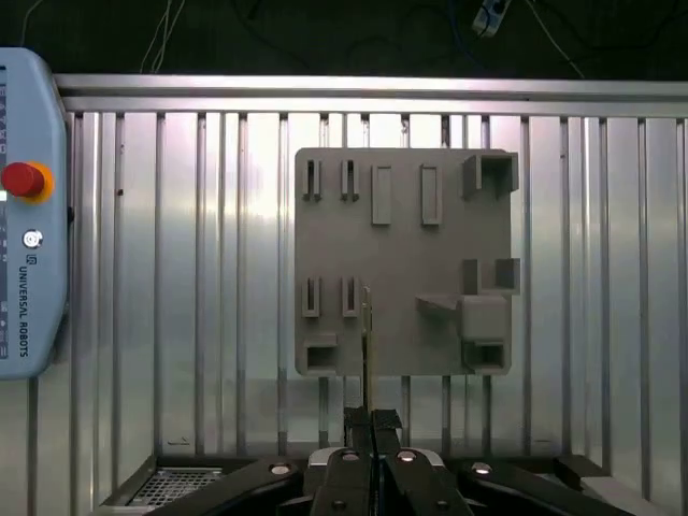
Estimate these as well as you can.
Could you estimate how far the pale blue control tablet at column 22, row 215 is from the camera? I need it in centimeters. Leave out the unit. 37.3
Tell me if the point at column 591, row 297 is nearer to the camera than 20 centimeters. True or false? false
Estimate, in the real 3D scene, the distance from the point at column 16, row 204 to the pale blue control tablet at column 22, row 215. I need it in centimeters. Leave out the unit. 1.1
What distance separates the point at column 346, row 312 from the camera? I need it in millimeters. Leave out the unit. 381
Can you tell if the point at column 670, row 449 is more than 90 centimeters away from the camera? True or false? false
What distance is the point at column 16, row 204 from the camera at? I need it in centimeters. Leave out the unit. 37.3
